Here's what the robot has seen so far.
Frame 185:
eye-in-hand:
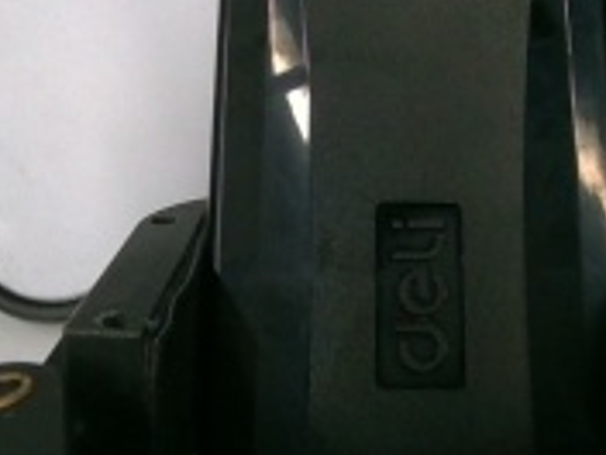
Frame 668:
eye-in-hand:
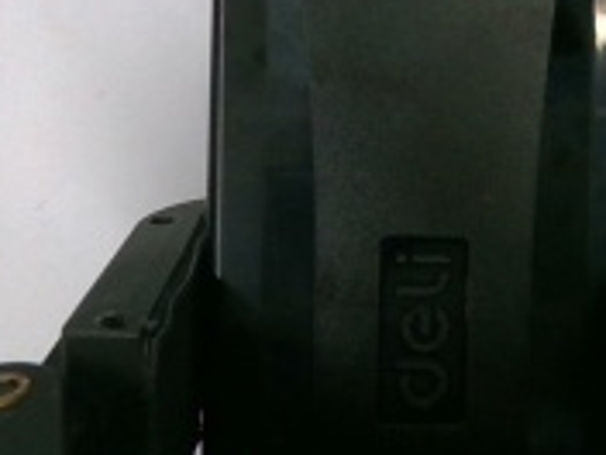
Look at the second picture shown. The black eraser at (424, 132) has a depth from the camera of 0.075 m.
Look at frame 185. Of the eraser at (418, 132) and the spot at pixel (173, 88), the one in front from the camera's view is the eraser at (418, 132).
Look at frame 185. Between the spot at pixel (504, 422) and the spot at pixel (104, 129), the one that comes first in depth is the spot at pixel (504, 422).
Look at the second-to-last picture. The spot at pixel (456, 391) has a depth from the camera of 0.073 m.
